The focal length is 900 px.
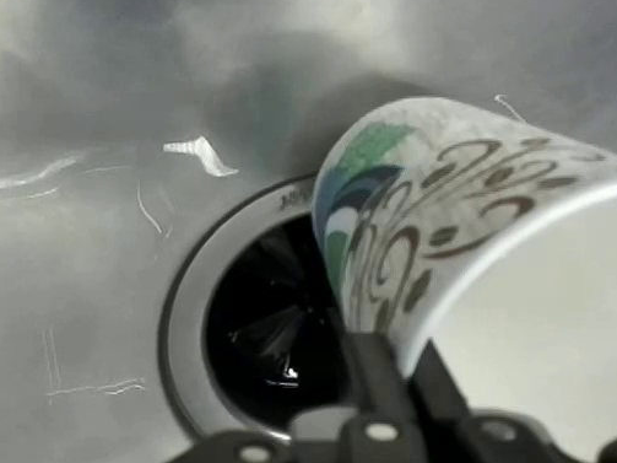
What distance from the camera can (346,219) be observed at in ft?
0.73

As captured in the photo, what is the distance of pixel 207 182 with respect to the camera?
26.7cm

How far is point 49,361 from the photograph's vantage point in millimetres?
276

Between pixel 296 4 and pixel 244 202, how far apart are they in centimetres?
5.9

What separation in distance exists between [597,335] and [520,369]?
2.2 centimetres

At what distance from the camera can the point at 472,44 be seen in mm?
270

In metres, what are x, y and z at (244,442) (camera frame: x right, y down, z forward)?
(-0.009, 0.028, 0.119)

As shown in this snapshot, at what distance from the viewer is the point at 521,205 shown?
6.19 inches

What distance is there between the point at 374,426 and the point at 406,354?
29 mm

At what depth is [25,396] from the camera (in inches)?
10.98

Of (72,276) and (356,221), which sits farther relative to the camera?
(72,276)

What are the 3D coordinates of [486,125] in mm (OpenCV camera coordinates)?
(40, -24, 215)

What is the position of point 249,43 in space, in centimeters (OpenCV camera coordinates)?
(-1.7, -5.2, 25.4)

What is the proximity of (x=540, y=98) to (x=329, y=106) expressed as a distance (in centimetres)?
6.4

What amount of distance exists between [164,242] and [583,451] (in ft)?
0.43

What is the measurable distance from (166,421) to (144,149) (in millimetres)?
95

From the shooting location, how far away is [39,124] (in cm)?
24.9

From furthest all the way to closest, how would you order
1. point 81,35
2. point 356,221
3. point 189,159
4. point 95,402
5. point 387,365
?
1. point 95,402
2. point 189,159
3. point 81,35
4. point 356,221
5. point 387,365

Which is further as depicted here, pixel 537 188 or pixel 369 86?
pixel 369 86

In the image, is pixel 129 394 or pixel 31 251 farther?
pixel 129 394

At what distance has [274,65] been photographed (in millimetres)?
258

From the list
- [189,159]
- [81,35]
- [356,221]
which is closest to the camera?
[356,221]

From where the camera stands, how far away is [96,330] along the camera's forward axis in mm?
276
